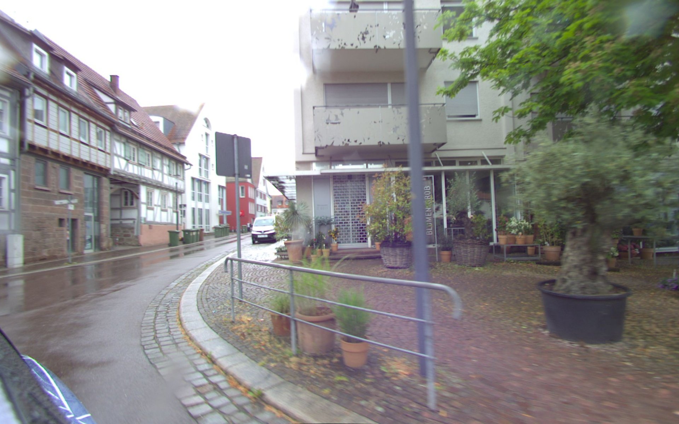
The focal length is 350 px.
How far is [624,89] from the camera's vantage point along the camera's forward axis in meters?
4.75

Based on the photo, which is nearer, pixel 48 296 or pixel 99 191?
pixel 48 296

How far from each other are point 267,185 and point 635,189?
73505 mm

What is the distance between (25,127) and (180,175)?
1682cm

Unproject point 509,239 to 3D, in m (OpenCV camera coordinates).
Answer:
(4.39, 0.70, 8.85)

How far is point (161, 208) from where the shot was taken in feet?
90.3

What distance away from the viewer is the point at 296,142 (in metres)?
11.5

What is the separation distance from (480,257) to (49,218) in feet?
58.4

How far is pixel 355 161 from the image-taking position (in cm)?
1178

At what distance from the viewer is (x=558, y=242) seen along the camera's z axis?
879 centimetres

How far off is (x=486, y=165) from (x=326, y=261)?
5.85 m

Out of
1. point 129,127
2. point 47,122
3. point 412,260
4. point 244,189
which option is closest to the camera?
point 412,260

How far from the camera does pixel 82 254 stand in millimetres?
16511

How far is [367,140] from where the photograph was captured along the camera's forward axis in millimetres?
10260

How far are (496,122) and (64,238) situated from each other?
19380mm

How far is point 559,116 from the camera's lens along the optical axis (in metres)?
12.2

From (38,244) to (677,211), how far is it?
775 inches

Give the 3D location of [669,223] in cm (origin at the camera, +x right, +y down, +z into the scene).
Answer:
(326, 12, 343)

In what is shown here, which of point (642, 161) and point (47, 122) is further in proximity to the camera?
point (47, 122)

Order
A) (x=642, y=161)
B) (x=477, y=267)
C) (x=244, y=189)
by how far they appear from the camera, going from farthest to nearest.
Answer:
(x=244, y=189) → (x=477, y=267) → (x=642, y=161)

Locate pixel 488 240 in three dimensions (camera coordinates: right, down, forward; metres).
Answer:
(3.45, 0.65, 7.89)

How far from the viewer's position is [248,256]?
42.4 feet

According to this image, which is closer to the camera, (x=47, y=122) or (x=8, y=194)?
(x=8, y=194)
